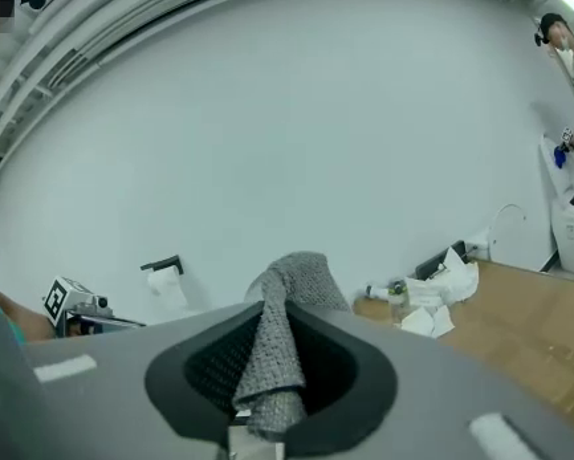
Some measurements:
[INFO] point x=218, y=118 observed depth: 833 mm
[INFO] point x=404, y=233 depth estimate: 859 mm
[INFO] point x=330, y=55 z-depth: 796 mm
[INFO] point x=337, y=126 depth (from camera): 827 mm
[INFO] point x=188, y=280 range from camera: 889 mm
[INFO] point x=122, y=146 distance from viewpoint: 850 mm
